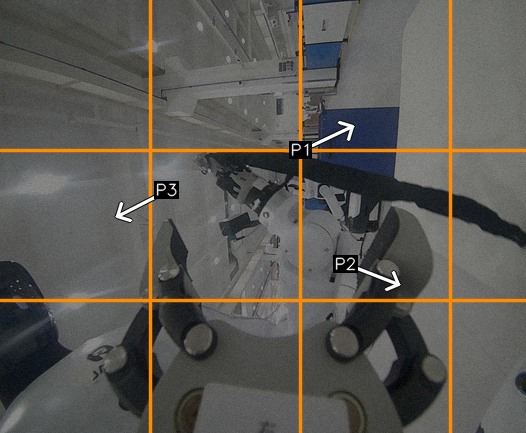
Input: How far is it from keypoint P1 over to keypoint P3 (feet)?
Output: 11.7
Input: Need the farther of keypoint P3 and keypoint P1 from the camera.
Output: keypoint P3
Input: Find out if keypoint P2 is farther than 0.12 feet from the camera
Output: Yes
